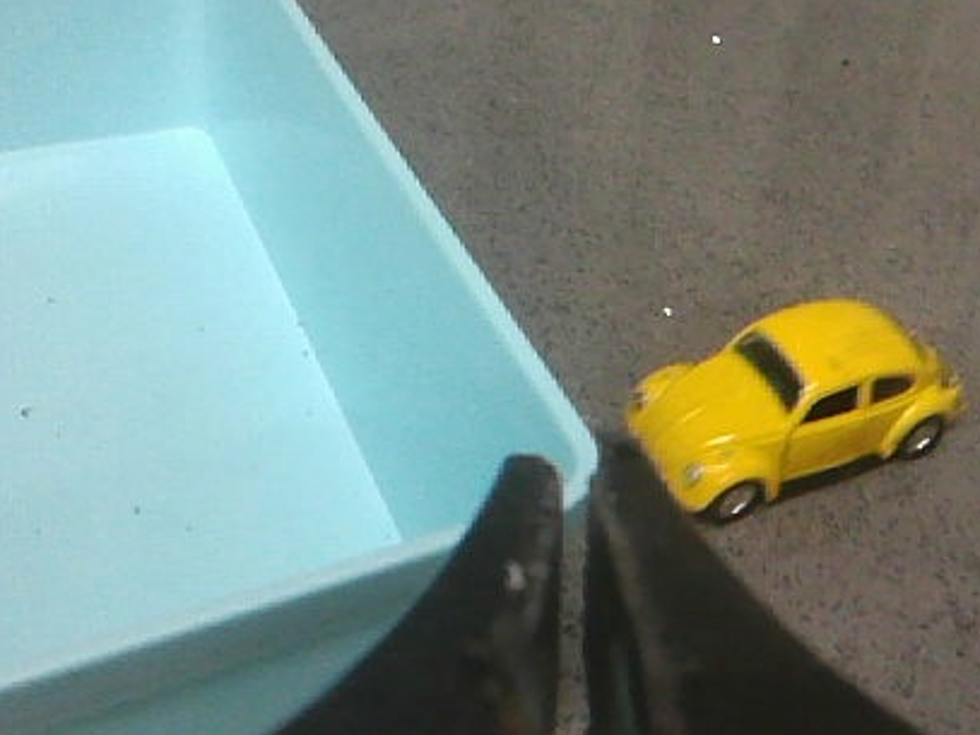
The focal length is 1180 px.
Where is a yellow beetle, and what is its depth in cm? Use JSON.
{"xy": [824, 384], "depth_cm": 33.6}
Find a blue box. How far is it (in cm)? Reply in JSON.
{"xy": [167, 389], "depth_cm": 35.3}
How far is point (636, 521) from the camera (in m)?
0.095
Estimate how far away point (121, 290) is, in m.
0.385
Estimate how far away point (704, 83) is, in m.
0.571
